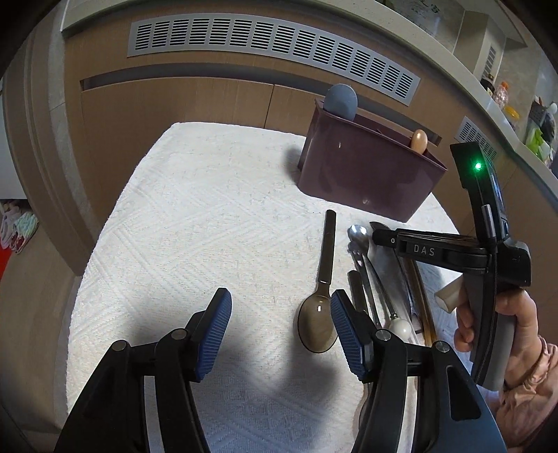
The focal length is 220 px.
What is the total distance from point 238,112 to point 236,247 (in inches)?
12.09

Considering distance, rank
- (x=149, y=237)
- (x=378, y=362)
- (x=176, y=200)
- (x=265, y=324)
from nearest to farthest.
(x=378, y=362)
(x=265, y=324)
(x=149, y=237)
(x=176, y=200)

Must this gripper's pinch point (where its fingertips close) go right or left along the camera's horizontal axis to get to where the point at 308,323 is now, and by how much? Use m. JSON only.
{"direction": "right", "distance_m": 0.021}

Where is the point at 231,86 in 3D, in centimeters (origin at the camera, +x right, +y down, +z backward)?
(-9.0, -27.5, -32.0)

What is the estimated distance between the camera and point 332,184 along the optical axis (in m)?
0.246

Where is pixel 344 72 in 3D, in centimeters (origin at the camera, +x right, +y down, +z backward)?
(12.2, -30.8, -30.6)

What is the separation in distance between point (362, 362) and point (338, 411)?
8.9cm

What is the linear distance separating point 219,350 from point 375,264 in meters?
0.171

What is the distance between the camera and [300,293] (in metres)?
0.168

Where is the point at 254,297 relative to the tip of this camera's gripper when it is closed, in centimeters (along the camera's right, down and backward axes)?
(-1.9, 1.2, -2.7)

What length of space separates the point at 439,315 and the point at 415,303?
41 millimetres

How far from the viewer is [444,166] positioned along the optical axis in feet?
0.719

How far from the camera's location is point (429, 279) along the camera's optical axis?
0.215 meters

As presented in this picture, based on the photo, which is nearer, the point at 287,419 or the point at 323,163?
the point at 287,419

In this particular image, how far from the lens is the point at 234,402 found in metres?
0.103

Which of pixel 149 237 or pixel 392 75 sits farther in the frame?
pixel 392 75

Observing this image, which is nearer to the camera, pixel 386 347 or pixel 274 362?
pixel 386 347

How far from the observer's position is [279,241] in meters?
0.200

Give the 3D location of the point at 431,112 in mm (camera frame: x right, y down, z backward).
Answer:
(362, -294, -352)

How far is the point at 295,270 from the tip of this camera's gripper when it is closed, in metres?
0.054

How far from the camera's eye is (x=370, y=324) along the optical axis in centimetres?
8.2

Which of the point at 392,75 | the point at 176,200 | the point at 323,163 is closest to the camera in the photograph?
the point at 176,200

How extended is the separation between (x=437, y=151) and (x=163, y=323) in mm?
661

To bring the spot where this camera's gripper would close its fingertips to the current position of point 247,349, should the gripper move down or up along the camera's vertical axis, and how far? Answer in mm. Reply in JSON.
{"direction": "down", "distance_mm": 43}

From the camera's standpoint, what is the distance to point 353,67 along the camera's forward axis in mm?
296

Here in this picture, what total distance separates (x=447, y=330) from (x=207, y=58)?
21.18 inches

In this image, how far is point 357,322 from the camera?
8.4 centimetres
